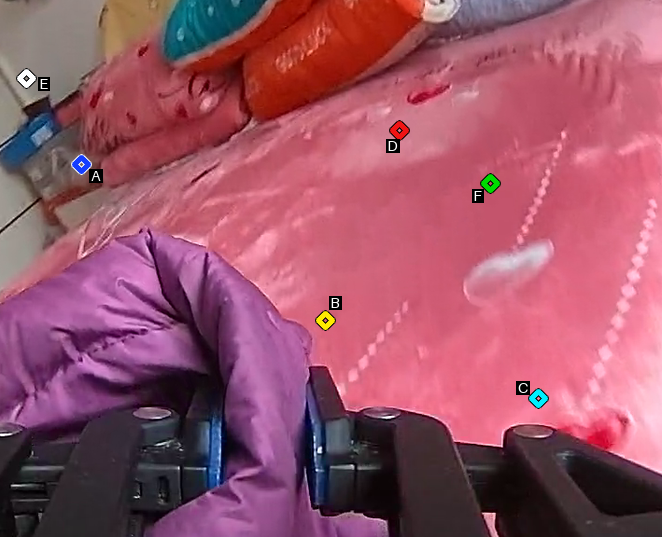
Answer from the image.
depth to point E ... 2.528 m
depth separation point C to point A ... 1.849 m
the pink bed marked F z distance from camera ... 0.710 m
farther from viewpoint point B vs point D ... point D
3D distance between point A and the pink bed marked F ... 1.882 m
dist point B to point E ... 2.399 m
